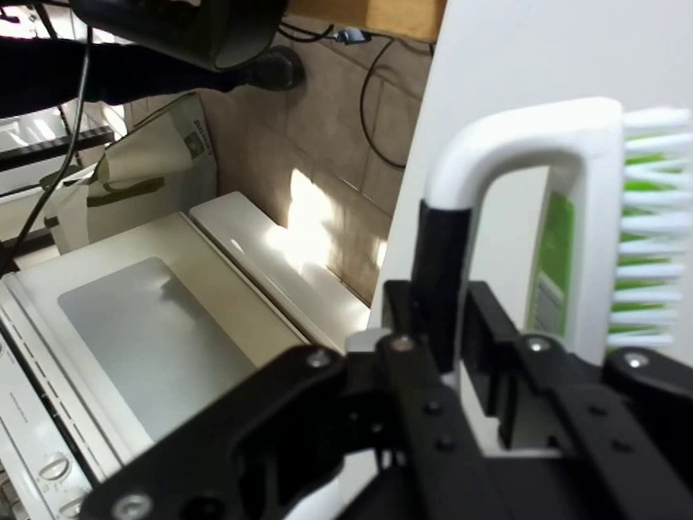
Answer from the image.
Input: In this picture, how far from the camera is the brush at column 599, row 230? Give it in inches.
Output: 5.6 inches.
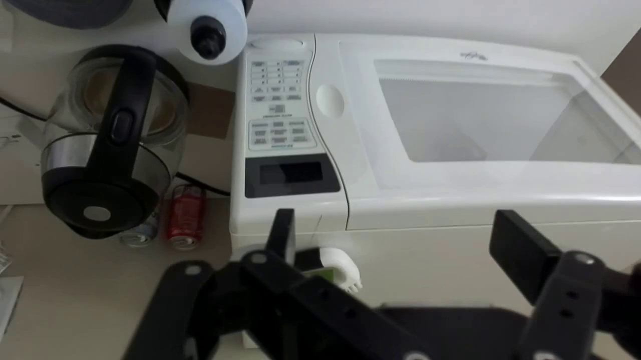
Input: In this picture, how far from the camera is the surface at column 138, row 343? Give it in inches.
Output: 3.2 inches.
